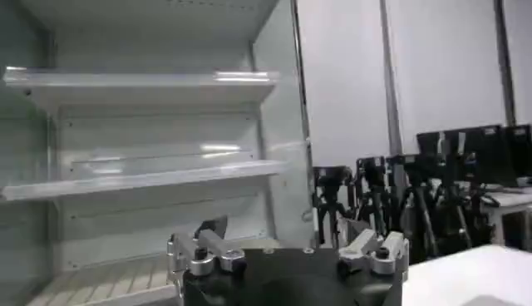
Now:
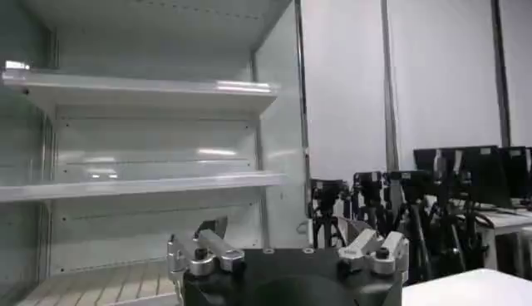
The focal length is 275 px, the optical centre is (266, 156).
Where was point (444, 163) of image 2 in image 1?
[447, 145]
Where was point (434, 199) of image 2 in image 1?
[439, 181]
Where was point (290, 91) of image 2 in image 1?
[289, 79]
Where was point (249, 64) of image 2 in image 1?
[247, 55]
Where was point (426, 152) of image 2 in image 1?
[429, 136]
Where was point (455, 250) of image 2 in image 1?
[461, 231]
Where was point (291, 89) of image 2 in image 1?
[289, 77]
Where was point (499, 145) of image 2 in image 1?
[504, 124]
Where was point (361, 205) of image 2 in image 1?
[365, 191]
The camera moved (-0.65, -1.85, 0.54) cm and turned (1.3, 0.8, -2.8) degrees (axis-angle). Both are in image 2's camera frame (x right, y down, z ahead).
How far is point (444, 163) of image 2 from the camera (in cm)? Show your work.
Same point in image 1: (447, 145)
Lens distortion: small
Without the rotation = (447, 145) rotated by (-1.3, -0.8, 2.8) degrees = (442, 160)
Parallax in y = 160 − 163 = -3 px, too small to triangulate
Estimated depth ≈ 181.1 cm
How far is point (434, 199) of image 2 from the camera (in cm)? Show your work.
Same point in image 1: (439, 181)
Lens distortion: small
Without the rotation = (439, 181) rotated by (-1.3, -0.8, 2.8) degrees = (433, 195)
Parallax in y = 195 − 199 = -4 px, too small to triangulate
Estimated depth ≈ 139.2 cm
